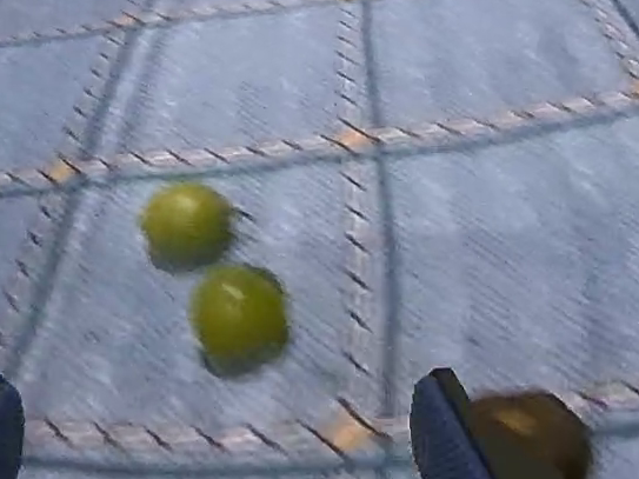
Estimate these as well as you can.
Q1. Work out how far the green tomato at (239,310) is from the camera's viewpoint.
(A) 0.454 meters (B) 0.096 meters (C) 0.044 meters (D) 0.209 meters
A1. D

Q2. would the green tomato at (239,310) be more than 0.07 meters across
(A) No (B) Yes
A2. A

